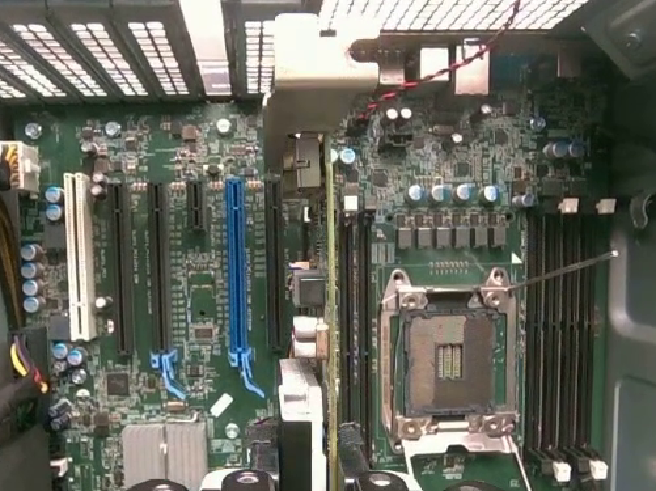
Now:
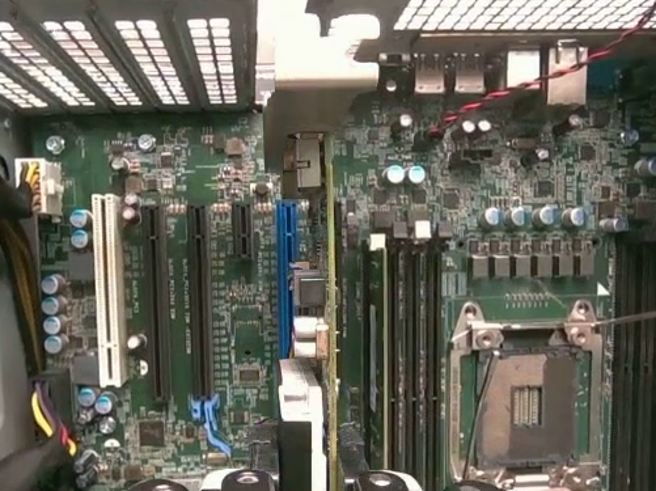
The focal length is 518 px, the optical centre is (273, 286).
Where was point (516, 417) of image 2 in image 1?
[440, 371]
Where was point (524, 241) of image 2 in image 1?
[445, 215]
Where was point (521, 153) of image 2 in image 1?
[442, 139]
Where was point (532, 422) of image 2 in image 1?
[455, 375]
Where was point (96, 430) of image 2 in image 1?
[69, 381]
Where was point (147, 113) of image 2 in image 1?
[113, 103]
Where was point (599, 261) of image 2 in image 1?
[512, 233]
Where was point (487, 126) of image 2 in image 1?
[409, 114]
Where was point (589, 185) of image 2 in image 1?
[503, 166]
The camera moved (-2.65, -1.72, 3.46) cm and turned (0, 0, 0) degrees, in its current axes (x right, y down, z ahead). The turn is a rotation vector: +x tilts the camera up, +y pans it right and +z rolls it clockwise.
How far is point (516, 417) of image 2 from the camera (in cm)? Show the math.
Same point in image 1: (440, 371)
Lens distortion: small
With the camera's turn undone = (440, 371) rotated by (0, 0, 0) degrees = (440, 371)
Disparity in x = 440 - 516 = -76 px
Pixels from centre = 440 - 273 = 167 px
Depth = (focal length × move right - pixels from centre × move ahead) / disparity = (518 × (-2.65) - 167 × 3.46) / (-76) = (-1372.7 - 577.82) / (-76) = -1950.52 / (-76) = 25.7 cm
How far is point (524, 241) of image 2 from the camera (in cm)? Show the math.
Same point in image 1: (445, 215)
Lens distortion: small
With the camera's turn undone = (445, 215) rotated by (0, 0, 0) degrees = (445, 215)
Disparity in x = 445 - 524 = -79 px
Pixels from centre = 445 - 273 = 172 px
Depth = (focal length × move right - pixels from centre × move ahead) / disparity = (518 × (-2.65) - 172 × 3.46) / (-79) = (-1372.7 - 595.12) / (-79) = -1967.82 / (-79) = 24.9 cm
